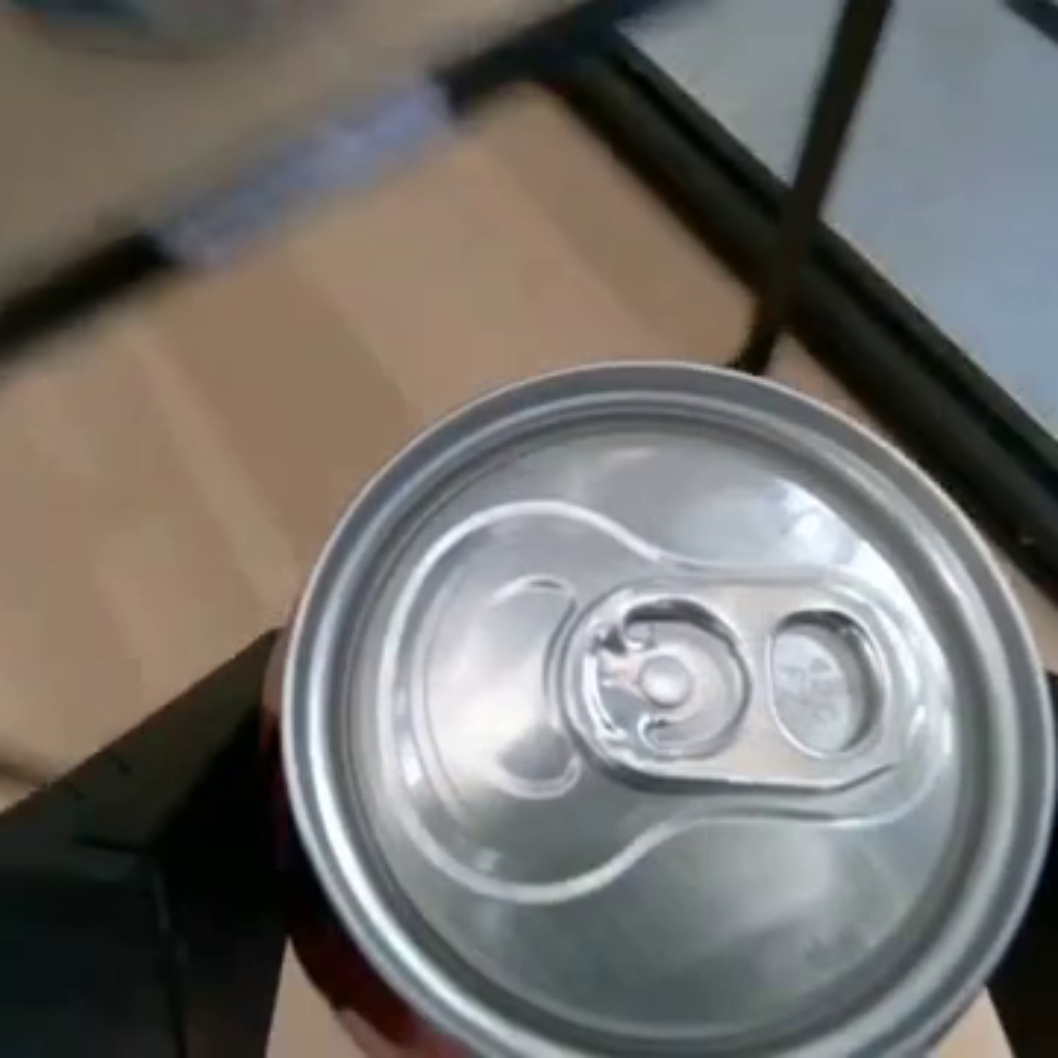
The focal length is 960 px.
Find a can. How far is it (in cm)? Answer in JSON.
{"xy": [671, 715], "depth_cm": 6.6}
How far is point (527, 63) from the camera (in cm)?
12.1
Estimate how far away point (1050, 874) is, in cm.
7.3
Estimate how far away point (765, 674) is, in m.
0.07
